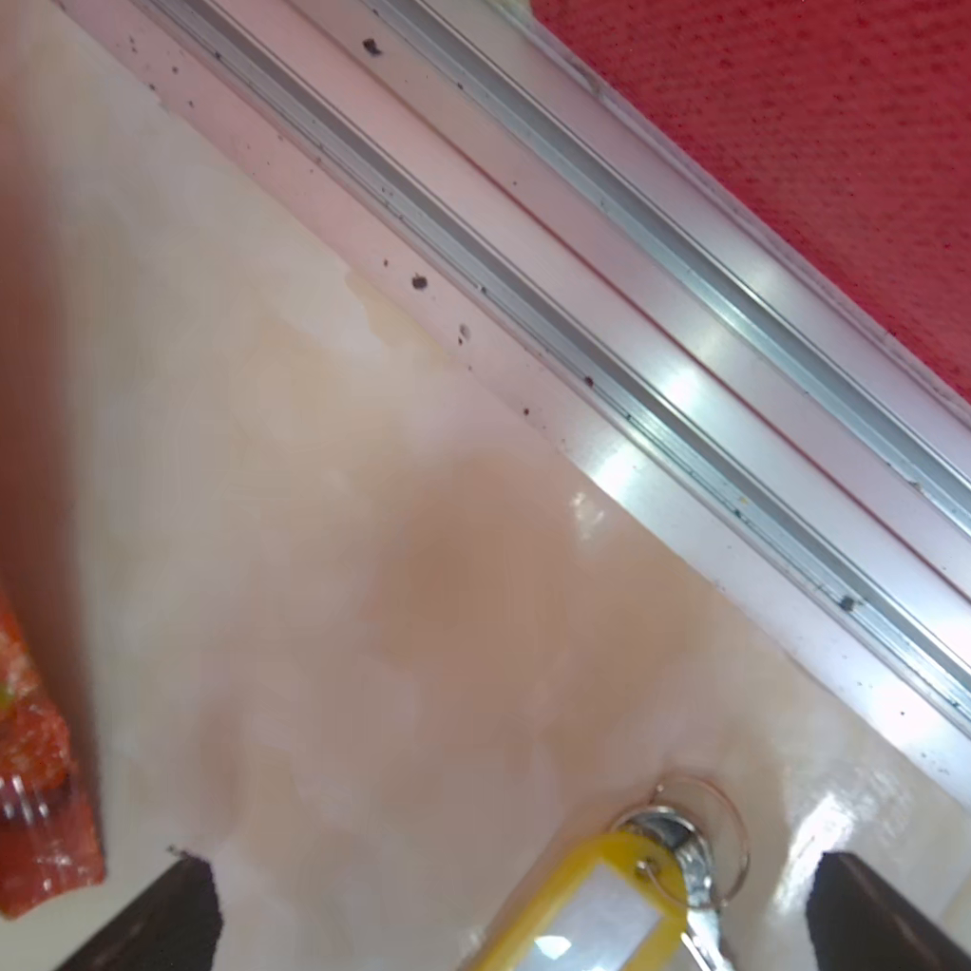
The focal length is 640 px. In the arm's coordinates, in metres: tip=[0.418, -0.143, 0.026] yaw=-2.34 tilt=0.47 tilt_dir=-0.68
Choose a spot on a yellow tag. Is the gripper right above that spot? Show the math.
Yellow tag: pixel (589, 942)
Going straight down, the gripper lands at: (509, 845)
Error right in the picture ≈ 0.013 m
Error up in the picture ≈ -0.014 m
Picture right, in the arm's axes = (cos(yaw), sin(yaw)) = (cos(-2.34), sin(-2.34)) = (-0.696, -0.718)
Picture up, in the arm's axes = (-sin(yaw), cos(yaw)) = (0.718, -0.696)
Move = error right × picture right + error up × picture up = 0.013 × (-0.696, -0.718) + (-0.014) × (0.718, -0.696) = (-0.019, 0.000) m
New position = tip + move = (0.418, -0.143) + (-0.019, 0.000) = (0.399, -0.143) m
Length of the move = √((-0.019)² + 0.000²) = 0.019 m
Lined up (within 0.02 m)? 0.019 < 0.02, so yes
